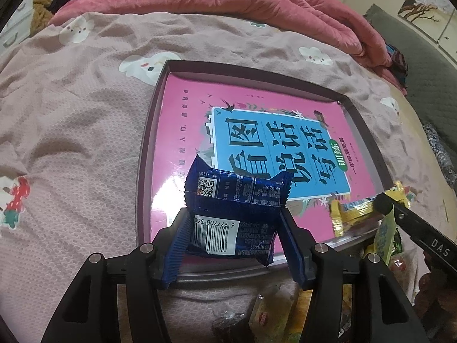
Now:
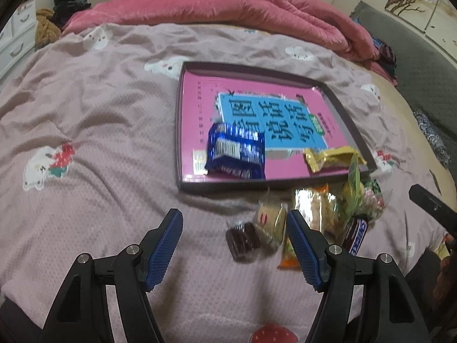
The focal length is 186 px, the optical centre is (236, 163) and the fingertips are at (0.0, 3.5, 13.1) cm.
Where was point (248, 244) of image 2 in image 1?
out of view
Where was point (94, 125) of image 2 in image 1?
[48, 154]
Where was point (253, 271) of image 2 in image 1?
out of view
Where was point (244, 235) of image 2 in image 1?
[234, 337]
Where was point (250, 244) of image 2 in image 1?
out of view
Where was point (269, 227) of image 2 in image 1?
[270, 329]
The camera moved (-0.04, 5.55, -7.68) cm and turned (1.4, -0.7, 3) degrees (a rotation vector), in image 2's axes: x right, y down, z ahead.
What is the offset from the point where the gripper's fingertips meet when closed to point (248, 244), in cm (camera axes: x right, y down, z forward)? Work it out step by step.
Same point in image 1: out of view, so can't triangulate
Estimated depth ≈ 15.7 cm
Right of the camera ≈ 1.1 cm
Down from the camera ≈ 7.3 cm
From the fingertips = (right, down, depth) − fingertips = (1.1, 7.3, 15.7) − (0.0, 3.5, 13.1) = (1.1, 3.8, 2.6) cm
Between the fingers? no
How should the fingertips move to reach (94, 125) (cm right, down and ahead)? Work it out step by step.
Same point in image 1: (48, 154)
Lens distortion: too large to triangulate
Estimated depth ≈ 19.7 cm
Right of the camera ≈ -19.5 cm
Down from the camera ≈ -5.2 cm
From the fingertips = (right, down, depth) − fingertips = (-19.5, -5.2, 19.7) − (0.0, 3.5, 13.1) = (-19.5, -8.7, 6.6) cm
Between the fingers? no
